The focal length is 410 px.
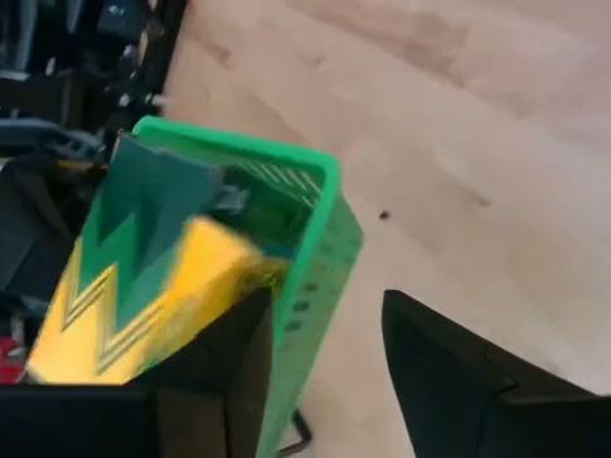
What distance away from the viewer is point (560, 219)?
0.217 meters

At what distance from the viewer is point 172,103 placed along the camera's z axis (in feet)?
1.993

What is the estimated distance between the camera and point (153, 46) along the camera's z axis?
0.623m

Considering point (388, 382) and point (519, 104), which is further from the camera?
point (388, 382)

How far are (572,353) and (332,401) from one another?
0.587 feet

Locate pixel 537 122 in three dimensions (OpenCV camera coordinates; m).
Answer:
(0.126, -0.058, 0.228)

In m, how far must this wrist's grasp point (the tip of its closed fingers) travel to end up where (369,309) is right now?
0.205

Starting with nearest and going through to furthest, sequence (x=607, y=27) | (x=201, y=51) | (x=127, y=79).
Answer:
(x=607, y=27), (x=201, y=51), (x=127, y=79)

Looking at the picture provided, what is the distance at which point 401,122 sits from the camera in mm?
295

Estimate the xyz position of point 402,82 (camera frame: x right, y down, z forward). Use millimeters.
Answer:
(69, -104, 296)

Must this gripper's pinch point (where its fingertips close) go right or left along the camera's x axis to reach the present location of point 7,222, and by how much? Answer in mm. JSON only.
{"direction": "left", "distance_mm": 114}

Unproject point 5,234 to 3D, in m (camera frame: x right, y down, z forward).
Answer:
(-0.110, 0.002, 0.145)

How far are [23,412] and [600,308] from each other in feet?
0.781

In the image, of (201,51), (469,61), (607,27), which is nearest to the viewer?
(607,27)

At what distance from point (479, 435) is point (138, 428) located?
52mm

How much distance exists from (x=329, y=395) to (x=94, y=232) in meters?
0.249

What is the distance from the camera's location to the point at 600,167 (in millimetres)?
206

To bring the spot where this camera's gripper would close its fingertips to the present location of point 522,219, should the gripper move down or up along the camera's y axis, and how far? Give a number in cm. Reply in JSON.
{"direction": "up", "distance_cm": 2.5}

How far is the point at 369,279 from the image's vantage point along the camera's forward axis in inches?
12.15

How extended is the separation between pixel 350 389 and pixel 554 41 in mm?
260

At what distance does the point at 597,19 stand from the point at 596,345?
0.160 m

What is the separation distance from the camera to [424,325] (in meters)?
0.084

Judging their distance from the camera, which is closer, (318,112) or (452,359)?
(452,359)

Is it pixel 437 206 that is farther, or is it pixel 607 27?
pixel 437 206

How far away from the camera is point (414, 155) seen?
0.286 metres

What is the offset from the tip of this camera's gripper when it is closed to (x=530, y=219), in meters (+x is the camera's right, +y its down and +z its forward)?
(0.117, -0.025, 0.118)

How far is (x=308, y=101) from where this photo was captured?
37.3 centimetres
